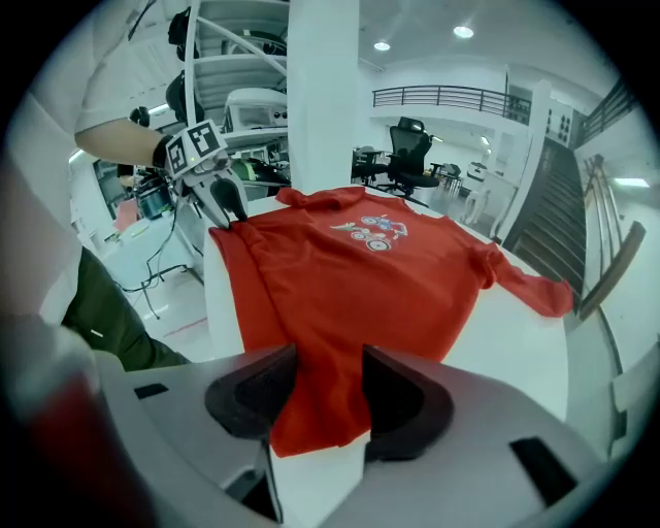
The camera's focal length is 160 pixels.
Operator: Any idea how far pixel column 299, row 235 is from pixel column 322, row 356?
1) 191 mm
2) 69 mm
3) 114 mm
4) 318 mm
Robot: 1
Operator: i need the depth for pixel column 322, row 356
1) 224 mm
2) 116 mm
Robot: 2
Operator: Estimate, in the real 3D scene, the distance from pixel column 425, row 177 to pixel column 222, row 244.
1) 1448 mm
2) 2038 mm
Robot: 2
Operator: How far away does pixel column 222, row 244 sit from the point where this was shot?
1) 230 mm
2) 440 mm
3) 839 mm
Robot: 1
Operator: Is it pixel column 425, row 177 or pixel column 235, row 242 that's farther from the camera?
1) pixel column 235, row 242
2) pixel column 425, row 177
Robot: 2
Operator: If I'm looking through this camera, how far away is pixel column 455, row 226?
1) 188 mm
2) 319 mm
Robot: 2
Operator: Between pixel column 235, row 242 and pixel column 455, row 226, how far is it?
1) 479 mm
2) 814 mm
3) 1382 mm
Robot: 1
